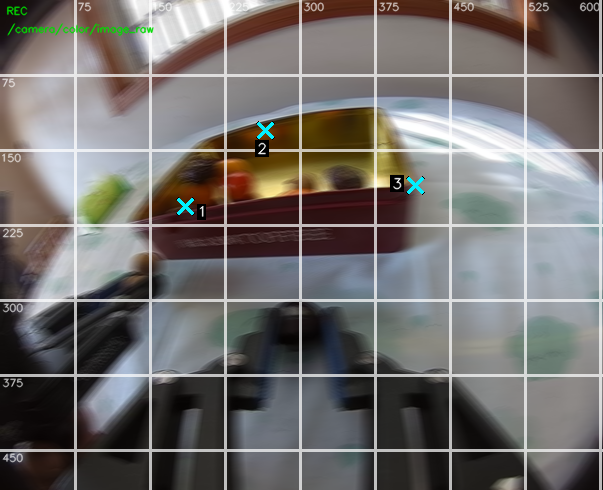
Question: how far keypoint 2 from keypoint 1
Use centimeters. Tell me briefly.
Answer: Approximately 14 cm.

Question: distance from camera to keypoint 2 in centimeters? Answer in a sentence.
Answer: That's 26 cm.

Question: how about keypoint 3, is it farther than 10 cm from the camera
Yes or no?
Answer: yes

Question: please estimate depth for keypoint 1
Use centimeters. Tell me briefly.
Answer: 21 cm or so.

